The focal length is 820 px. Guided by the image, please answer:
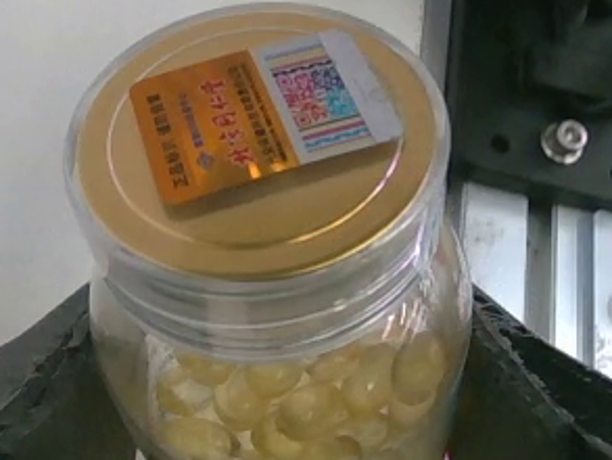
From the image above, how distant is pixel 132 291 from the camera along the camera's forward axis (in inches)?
3.21

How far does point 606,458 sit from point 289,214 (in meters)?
0.034

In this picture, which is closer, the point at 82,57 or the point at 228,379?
the point at 228,379

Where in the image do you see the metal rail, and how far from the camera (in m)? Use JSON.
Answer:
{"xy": [575, 251], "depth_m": 0.248}

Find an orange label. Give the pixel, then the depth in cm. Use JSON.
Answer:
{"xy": [262, 113], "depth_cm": 8.2}

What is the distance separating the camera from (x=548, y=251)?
24.7cm

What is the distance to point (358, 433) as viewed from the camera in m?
0.101

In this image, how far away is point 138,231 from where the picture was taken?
77 mm

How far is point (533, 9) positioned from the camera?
0.265 meters

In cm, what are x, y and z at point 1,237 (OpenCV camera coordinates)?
(-7.7, 0.2, 20.6)

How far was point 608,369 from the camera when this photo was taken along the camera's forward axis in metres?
0.236

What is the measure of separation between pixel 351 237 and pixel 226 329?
0.015 metres

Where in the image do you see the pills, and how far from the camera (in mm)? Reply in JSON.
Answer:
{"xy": [283, 406], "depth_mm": 95}

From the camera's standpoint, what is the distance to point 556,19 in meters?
0.263

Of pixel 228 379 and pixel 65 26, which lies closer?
pixel 228 379

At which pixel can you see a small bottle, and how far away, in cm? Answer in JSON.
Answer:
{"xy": [262, 314], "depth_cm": 7.7}

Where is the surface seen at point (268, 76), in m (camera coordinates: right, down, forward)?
(-0.004, -0.016, 0.085)

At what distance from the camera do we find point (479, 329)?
115 mm

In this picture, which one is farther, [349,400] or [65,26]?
[65,26]

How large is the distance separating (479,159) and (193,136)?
17.3cm
